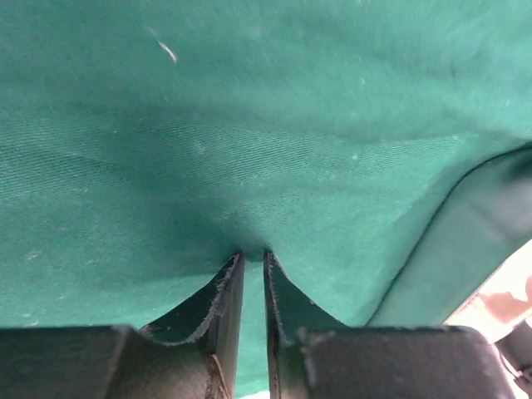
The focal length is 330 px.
How much do the fingers need to go left or right to get in line with the dark green cloth at <178, 135> (inches)? Reply in plain English.
=> Should be 0.8in left.
